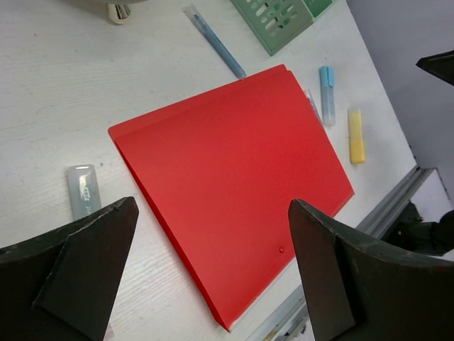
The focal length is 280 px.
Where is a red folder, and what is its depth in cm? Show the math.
Pixel: (220, 165)
Opposite edges: (197, 96), (289, 261)
Size in pixels = sqrt((289 - 197)^2 + (261 - 96)^2) = 189 px
True size: about 24.1 cm
Distance from the camera = focal length * true size / size in pixels = 280 * 24.1 / 189 = 35.7 cm
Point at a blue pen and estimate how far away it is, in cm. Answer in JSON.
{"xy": [327, 71], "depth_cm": 50.8}
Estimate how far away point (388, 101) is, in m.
0.65
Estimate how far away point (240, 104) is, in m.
0.39
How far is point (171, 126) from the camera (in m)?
0.32
